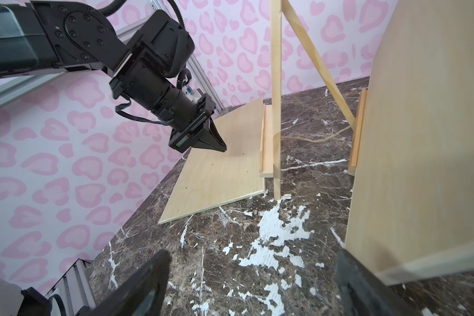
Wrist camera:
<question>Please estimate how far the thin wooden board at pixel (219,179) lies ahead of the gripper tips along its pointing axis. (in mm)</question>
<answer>326 mm</answer>
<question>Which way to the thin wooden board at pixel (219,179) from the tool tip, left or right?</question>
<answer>Left</answer>
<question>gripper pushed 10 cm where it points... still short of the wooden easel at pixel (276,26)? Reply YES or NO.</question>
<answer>YES</answer>
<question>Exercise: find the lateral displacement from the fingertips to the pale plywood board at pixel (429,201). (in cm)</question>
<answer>8.5 cm right</answer>
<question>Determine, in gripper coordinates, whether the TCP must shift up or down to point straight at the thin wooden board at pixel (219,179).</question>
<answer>Down</answer>
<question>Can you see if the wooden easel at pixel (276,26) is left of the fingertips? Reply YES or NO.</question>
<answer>NO</answer>
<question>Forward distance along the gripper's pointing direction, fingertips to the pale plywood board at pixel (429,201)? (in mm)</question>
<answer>6 mm</answer>
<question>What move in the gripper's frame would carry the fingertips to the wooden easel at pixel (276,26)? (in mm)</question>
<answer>26 mm right, 122 mm up and 169 mm forward</answer>
